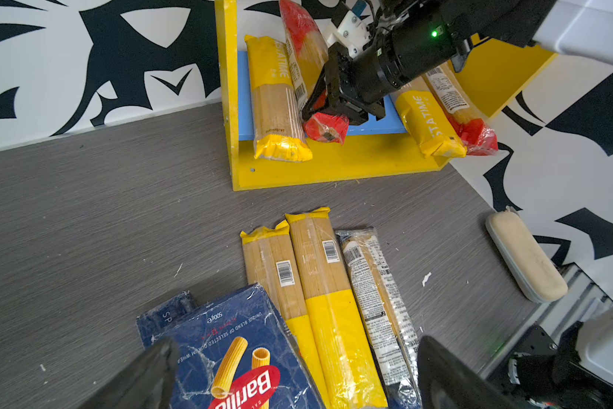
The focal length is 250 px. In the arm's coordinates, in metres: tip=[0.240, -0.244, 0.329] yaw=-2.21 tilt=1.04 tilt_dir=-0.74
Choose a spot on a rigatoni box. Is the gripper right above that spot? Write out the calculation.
Rigatoni box: pixel (248, 367)
Where the gripper would land: (257, 372)
Offset right in the picture ≈ -0.009 m
Offset up in the picture ≈ 0.004 m
Picture right, in the arm's axes = (cos(yaw), sin(yaw)) = (cos(-2.21), sin(-2.21)) = (-0.597, -0.803)
Picture up, in the arm's axes = (-sin(yaw), cos(yaw)) = (0.803, -0.597)
Move = offset right * picture right + offset up * picture up = -0.009 * (-0.597, -0.803) + 0.004 * (0.803, -0.597) = (0.009, 0.005) m
Goal = tip + move = (0.240, -0.244) + (0.009, 0.005) = (0.249, -0.239) m
Distance to move = sqrt(0.009^2 + 0.005^2) = 0.010 m
Lined up (within 0.02 m)? 0.010 < 0.02, so yes
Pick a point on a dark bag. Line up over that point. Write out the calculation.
Dark bag: pixel (376, 289)
Where the gripper would land: (257, 372)
Offset right in the picture ≈ 0.195 m
Offset up in the picture ≈ 0.111 m
Picture right, in the arm's axes = (cos(yaw), sin(yaw)) = (cos(-2.21), sin(-2.21)) = (-0.597, -0.803)
Picture up, in the arm's axes = (-sin(yaw), cos(yaw)) = (0.803, -0.597)
Move = offset right * picture right + offset up * picture up = 0.195 * (-0.597, -0.803) + 0.111 * (0.803, -0.597) = (-0.027, -0.223) m
Goal = tip + move = (0.240, -0.244) + (-0.027, -0.223) = (0.213, -0.467) m
Distance to move = sqrt((-0.027)^2 + (-0.223)^2) = 0.225 m
Lined up before the move (within 0.02 m)? 0.225 >= 0.02, so no
